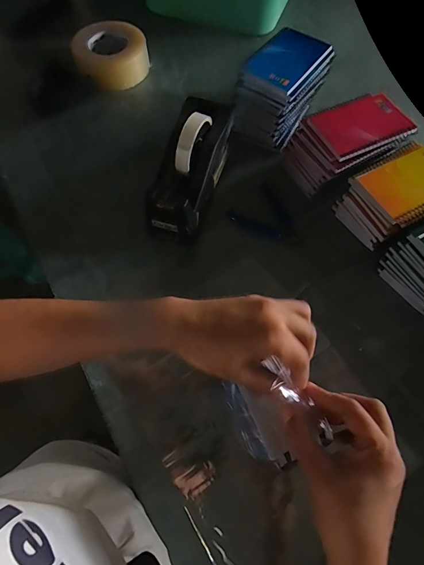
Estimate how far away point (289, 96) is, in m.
0.48
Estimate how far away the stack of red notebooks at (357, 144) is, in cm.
50.0
